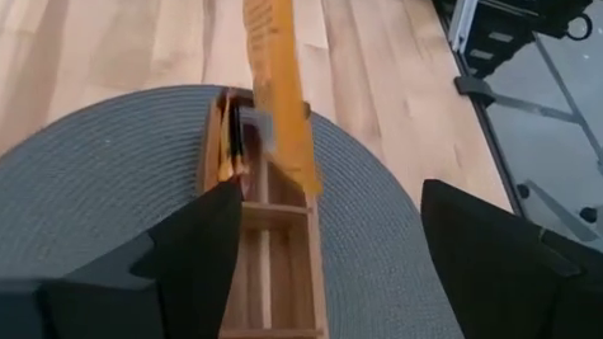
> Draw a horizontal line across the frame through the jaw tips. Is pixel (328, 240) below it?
yes
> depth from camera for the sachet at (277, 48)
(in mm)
118 mm
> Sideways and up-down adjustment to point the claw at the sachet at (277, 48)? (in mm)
16 mm to the left / 37 mm up
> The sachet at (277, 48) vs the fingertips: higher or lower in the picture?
higher
